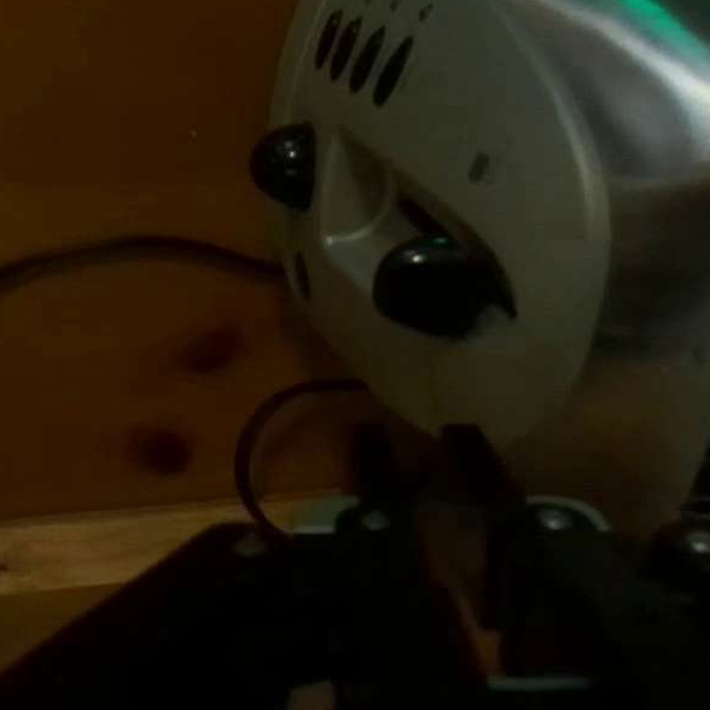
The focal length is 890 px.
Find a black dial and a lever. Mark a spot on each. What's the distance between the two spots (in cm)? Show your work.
Black dial: pixel (286, 167), depth: about 24.8 cm
Lever: pixel (435, 286), depth: about 17.9 cm
Difference in the image plane: about 4.9 cm
Depth difference = 24.8 - 17.9 = 6.9 cm
Straight-line distance = sqrt(difference in the image plane^2 + depth difference^2) = sqrt(4.9^2 + 6.9^2) = 8.5 cm
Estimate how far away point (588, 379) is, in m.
0.173
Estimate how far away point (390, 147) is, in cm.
20.6
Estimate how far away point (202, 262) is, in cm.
33.9
